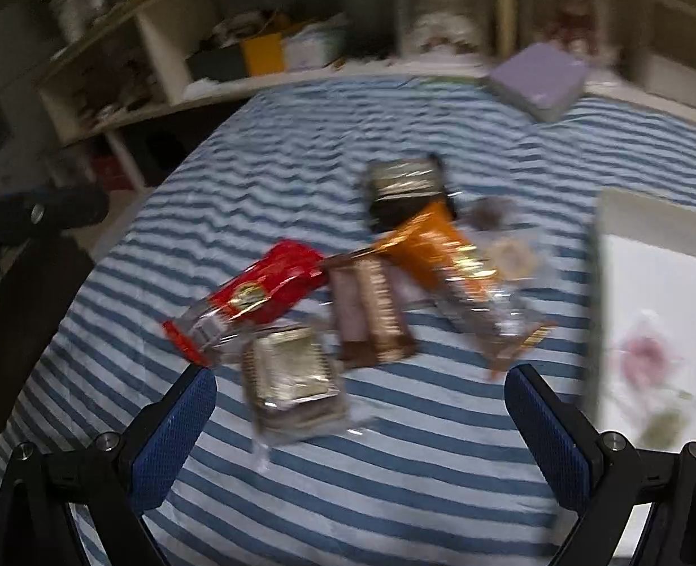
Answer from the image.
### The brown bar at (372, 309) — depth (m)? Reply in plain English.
Looks like 0.240 m.

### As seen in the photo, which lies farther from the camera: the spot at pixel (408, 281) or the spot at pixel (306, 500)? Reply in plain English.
The spot at pixel (408, 281).

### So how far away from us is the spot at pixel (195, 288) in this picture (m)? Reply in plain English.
That's 0.290 m.

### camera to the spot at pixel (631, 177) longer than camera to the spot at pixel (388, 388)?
yes

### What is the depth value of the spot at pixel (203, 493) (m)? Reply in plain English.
The depth is 0.190 m.

